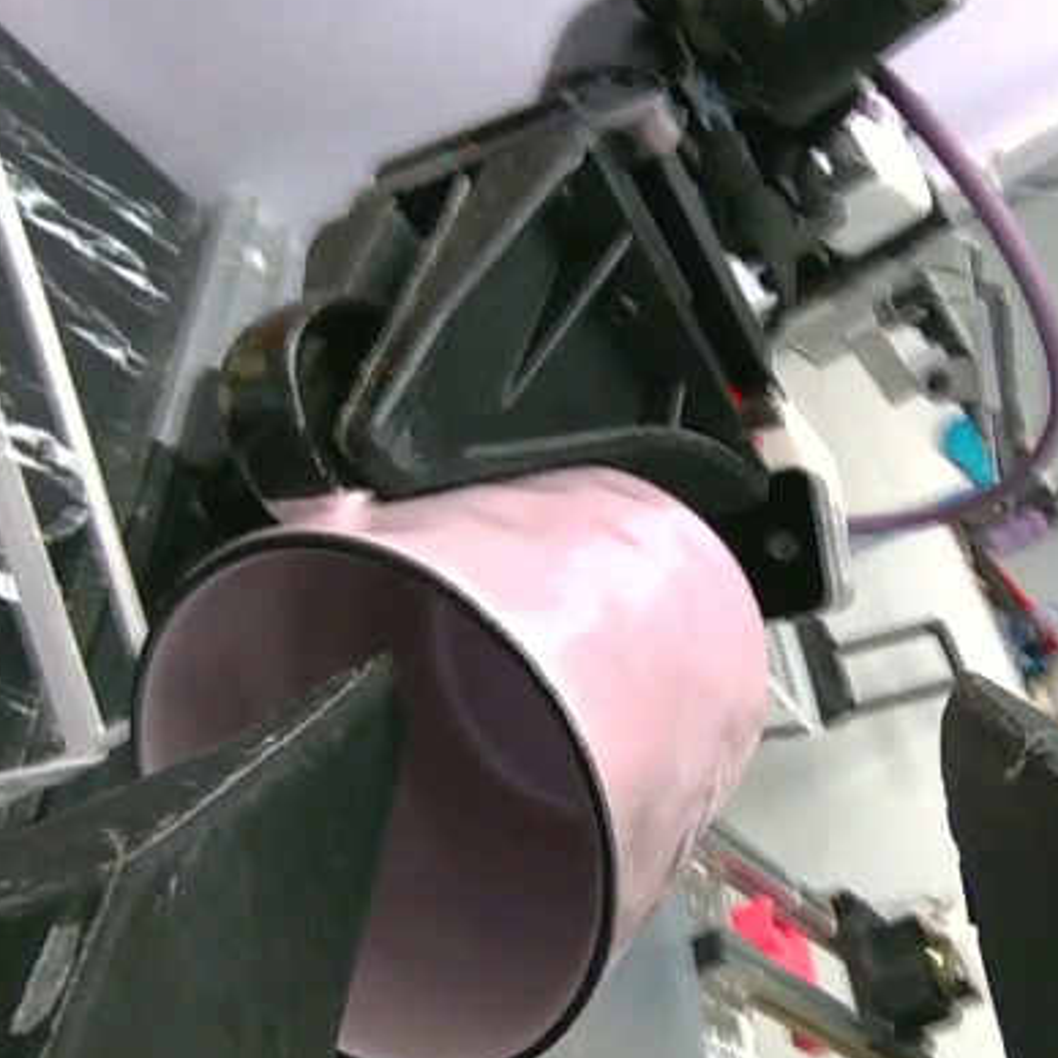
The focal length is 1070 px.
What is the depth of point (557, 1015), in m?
0.158
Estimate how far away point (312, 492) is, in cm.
16.7
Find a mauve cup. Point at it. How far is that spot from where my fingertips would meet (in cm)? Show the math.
Where the fingertips would meet: at (665, 688), depth ~ 14.9 cm
Mauve cup: at (568, 620), depth ~ 15.2 cm
Ahead = object depth - fingertip depth = 15.2 - 14.9 = 0.3 cm
Right of the fingertips ~ -1.4 cm
Down from the fingertips ~ -0.9 cm
Straight-line distance = sqrt(ahead**2 + right**2 + down**2) = sqrt(0.3**2 + (-1.4)**2 + (-0.9)**2) = 1.7 cm
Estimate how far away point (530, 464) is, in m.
0.195
